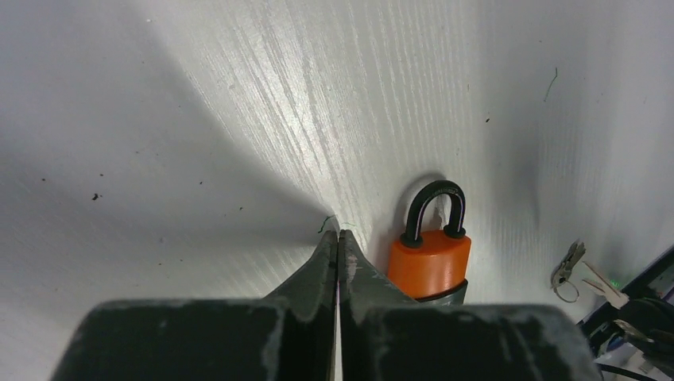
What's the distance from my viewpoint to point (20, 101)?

0.084 m

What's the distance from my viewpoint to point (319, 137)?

0.126 m

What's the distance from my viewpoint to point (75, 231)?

0.103 m

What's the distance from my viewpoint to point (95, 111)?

0.092 m

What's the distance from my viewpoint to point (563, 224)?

0.247 m

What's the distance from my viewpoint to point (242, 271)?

0.137 m

